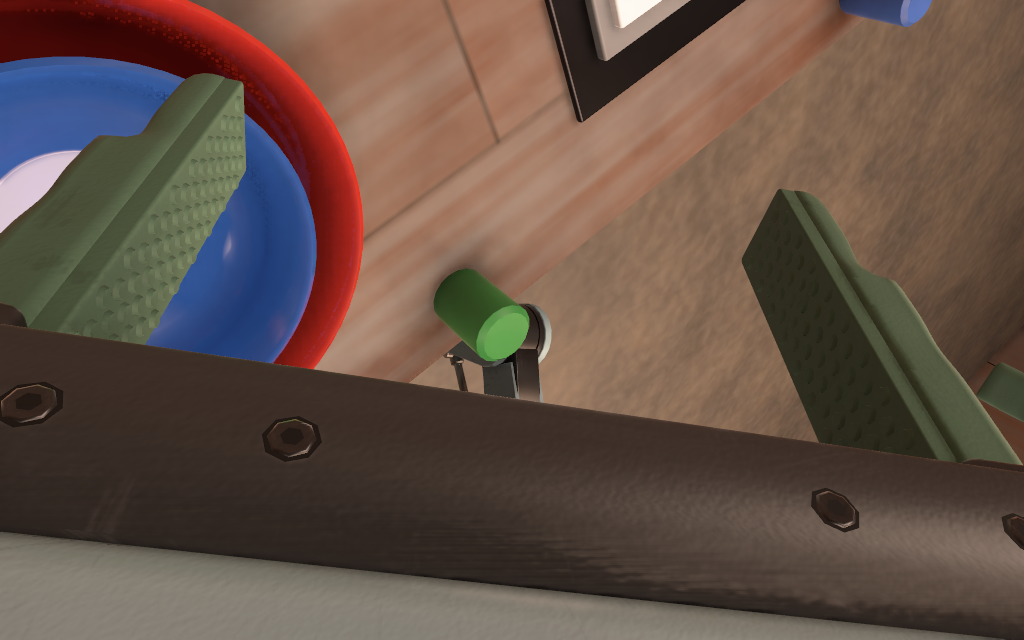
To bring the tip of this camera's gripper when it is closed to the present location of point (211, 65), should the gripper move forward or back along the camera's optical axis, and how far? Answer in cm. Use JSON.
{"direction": "forward", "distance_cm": 10.3}

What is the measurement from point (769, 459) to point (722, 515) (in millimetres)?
10

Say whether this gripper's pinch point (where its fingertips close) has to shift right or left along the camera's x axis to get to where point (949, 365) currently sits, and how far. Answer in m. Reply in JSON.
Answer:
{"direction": "right", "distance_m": 0.069}

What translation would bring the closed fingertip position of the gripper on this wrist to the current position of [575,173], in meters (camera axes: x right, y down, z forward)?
(0.038, -0.058, 0.276)

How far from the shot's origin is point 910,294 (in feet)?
10.452

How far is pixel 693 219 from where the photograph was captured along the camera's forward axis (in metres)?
1.891

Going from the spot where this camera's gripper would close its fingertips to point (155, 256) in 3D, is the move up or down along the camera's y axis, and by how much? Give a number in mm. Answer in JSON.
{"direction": "down", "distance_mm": 21}

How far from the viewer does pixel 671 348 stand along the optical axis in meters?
2.162

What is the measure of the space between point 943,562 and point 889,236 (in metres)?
3.033

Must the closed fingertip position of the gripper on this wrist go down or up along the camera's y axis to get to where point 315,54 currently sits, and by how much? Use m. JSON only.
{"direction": "up", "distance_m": 0.083}

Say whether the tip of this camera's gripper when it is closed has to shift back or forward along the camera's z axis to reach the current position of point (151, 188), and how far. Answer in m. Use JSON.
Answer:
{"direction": "back", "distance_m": 0.046}

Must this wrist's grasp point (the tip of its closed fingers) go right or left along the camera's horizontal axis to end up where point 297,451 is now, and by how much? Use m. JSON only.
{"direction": "left", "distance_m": 0.019}

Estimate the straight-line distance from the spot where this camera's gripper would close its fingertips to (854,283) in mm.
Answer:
69

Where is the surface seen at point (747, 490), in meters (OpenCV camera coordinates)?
(0.022, 0.016, 0.066)

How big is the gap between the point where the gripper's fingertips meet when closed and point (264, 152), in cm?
13.6

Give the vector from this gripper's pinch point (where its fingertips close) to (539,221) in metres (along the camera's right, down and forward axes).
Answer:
(0.016, -0.030, 0.278)

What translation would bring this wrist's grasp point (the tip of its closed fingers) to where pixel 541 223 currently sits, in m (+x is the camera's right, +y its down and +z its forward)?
(0.017, -0.029, 0.280)

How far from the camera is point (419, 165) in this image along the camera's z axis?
35.7 centimetres

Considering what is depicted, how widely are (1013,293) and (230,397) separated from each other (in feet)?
17.006

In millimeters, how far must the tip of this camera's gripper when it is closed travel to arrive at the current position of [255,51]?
131
